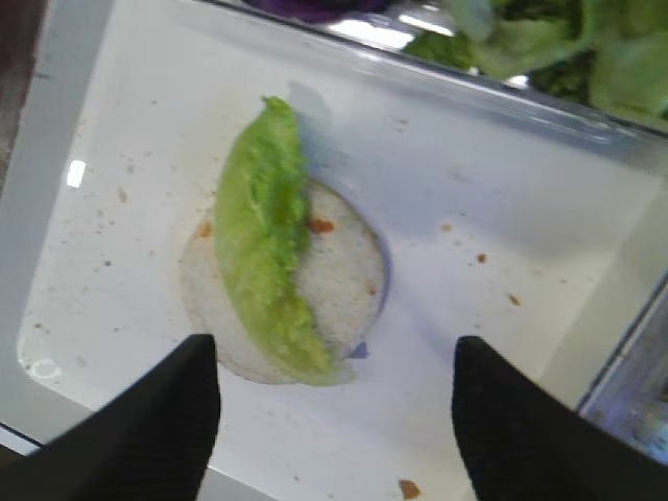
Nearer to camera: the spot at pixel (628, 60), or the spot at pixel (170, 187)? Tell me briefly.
That would be the spot at pixel (628, 60).

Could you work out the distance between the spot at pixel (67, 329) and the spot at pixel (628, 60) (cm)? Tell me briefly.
About 26.4 centimeters apart.

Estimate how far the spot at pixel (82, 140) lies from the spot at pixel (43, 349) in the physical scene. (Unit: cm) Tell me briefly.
Roughly 11.0 centimeters in a straight line.

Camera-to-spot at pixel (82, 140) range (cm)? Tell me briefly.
Depth: 23.3 centimeters.

